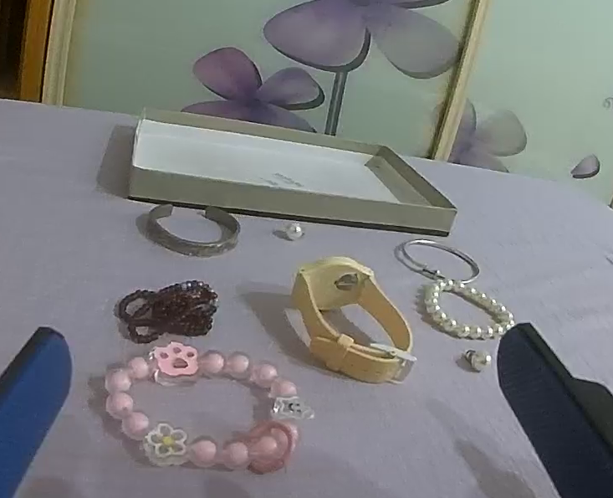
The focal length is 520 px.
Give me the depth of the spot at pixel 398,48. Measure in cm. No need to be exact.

98 centimeters

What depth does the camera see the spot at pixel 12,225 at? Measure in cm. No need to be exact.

30 centimeters

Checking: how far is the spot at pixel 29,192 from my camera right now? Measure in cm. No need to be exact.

35 centimeters

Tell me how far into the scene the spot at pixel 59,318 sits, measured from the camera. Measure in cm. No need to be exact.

25 centimeters

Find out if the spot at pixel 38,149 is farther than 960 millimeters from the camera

No

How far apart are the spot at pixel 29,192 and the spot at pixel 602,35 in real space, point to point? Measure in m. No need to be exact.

1.39 meters

